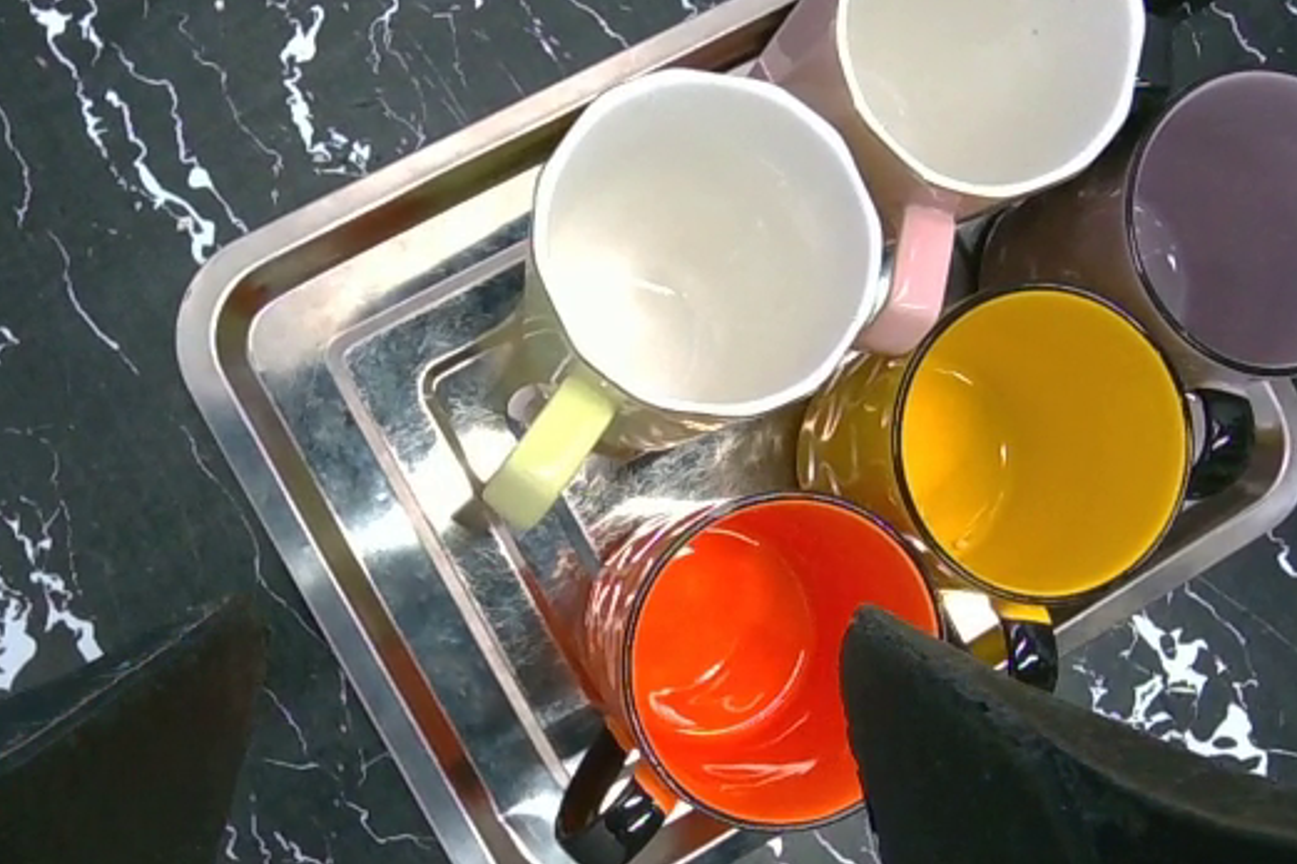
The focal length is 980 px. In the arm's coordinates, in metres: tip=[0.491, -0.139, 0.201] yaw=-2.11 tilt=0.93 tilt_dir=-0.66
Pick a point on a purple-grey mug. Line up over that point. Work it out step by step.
Purple-grey mug: pixel (1218, 222)
Spot straight below the gripper: (472, 580)
Gap right in the image ≈ 0.245 m
Gap up in the image ≈ 0.120 m
Image right, in the arm's axes = (cos(yaw), sin(yaw)) = (cos(-2.11), sin(-2.11)) = (-0.513, -0.858)
Image up, in the arm's axes = (-sin(yaw), cos(yaw)) = (0.858, -0.513)
Move = gap right × image right + gap up × image up = 0.245 × (-0.513, -0.858) + 0.120 × (0.858, -0.513) = (-0.023, -0.272) m
Target = tip + move = (0.491, -0.139) + (-0.023, -0.272) = (0.468, -0.411) m
Length of the move = √((-0.023)² + (-0.272)²) = 0.273 m
Lined up already (within 0.02 m)? 0.273 ≥ 0.02, so no
